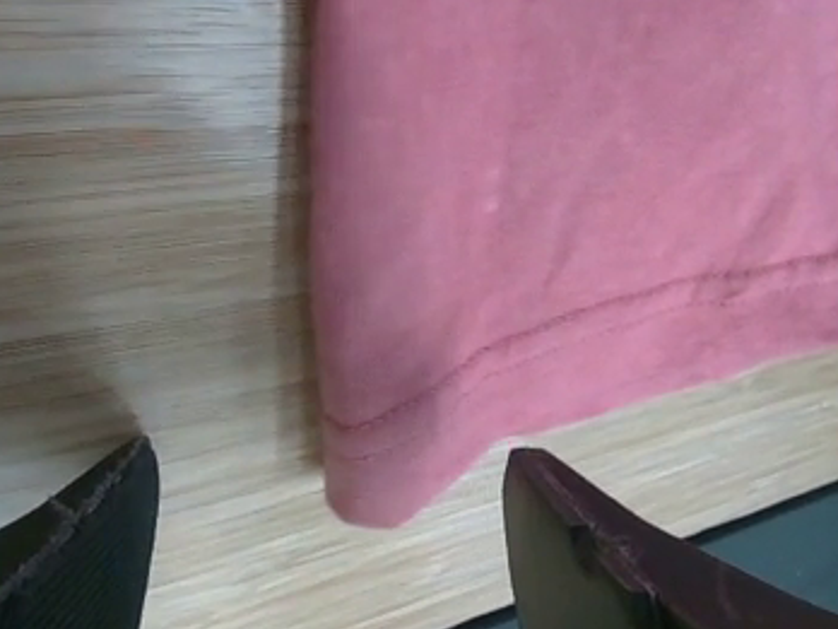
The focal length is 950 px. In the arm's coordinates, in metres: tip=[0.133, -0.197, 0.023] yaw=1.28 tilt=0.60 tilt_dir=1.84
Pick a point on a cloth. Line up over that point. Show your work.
Cloth: at (716, 73)
Going straight down, the gripper lands at: (287, 412)
Gap right in the image ≈ 0.078 m
Gap up in the image ≈ 0.049 m
Image right, in the arm's axes = (cos(yaw), sin(yaw)) = (cos(1.28), sin(1.28)) = (0.287, 0.958)
Image up, in the arm's axes = (-sin(yaw), cos(yaw)) = (-0.958, 0.287)
Move = gap right · image right + gap up · image up = 0.078 · (0.287, 0.958) + 0.049 · (-0.958, 0.287) = (-0.025, 0.089) m
Target = tip + move = (0.133, -0.197) + (-0.025, 0.089) = (0.108, -0.108) m
Length of the move = √((-0.025)² + 0.089²) = 0.092 m
Lined up before the move (within 0.02 m)? 0.092 ≥ 0.02, so no
